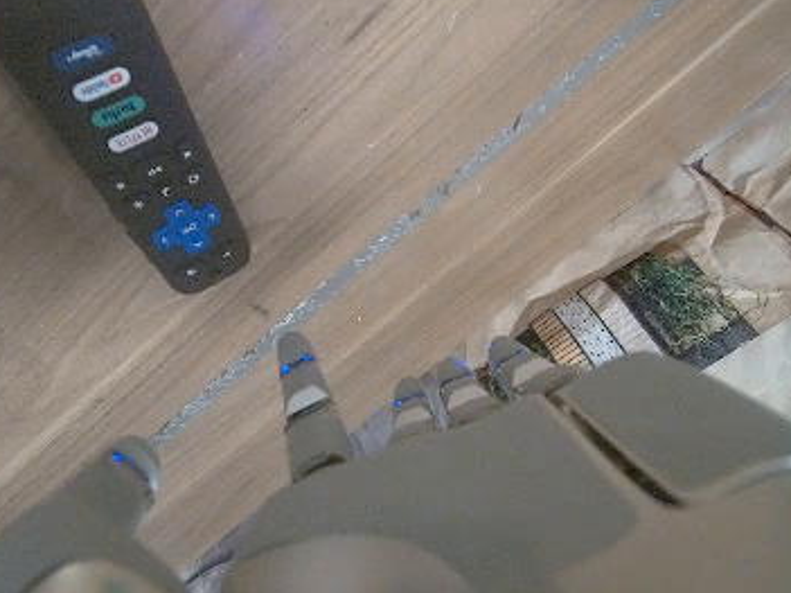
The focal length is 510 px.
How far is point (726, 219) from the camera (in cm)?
50.1
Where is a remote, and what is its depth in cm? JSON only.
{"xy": [57, 7], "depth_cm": 13.3}
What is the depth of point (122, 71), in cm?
15.0
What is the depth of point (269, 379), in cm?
37.8
